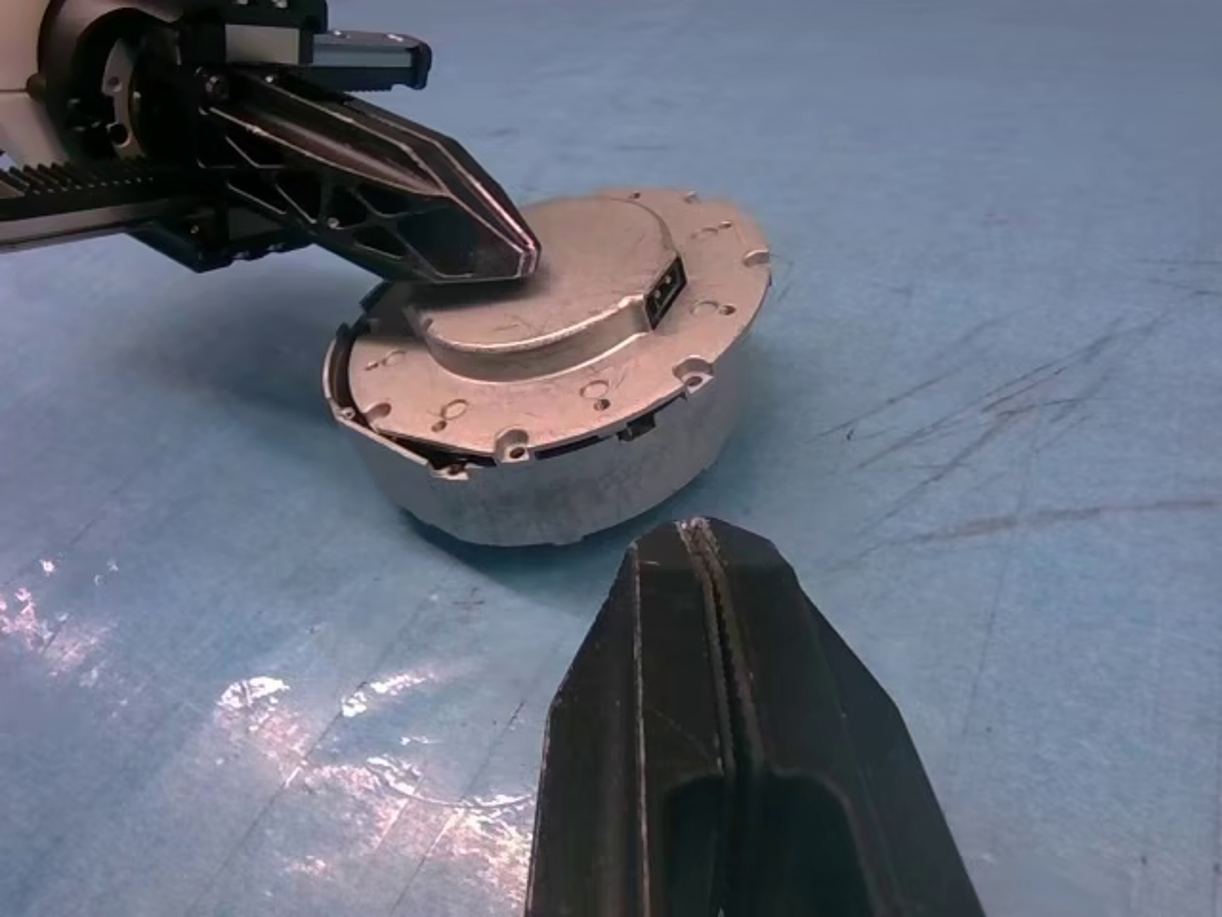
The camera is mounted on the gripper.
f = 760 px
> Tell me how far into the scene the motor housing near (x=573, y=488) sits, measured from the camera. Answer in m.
roughly 0.143m
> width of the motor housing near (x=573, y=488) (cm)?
roughly 5.2cm
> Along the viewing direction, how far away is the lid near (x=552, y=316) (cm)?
roughly 14.6cm
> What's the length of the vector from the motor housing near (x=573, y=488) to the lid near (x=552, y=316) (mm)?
roughly 34mm
